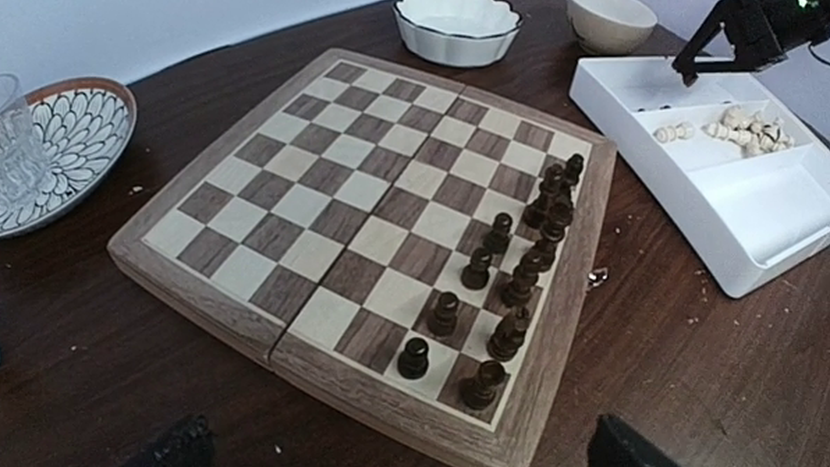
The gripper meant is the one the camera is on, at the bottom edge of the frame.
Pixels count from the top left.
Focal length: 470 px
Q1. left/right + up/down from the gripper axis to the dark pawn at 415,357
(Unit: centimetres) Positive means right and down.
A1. [1, 7]

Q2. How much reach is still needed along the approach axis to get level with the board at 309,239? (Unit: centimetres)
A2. 19

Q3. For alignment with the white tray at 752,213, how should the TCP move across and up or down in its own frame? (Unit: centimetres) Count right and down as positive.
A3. [32, 7]

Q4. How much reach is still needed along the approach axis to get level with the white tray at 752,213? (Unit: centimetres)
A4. 25

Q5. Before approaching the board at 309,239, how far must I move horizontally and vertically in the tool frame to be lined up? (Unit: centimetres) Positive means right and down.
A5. [-6, 5]

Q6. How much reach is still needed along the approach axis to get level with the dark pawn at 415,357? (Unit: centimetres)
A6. 10

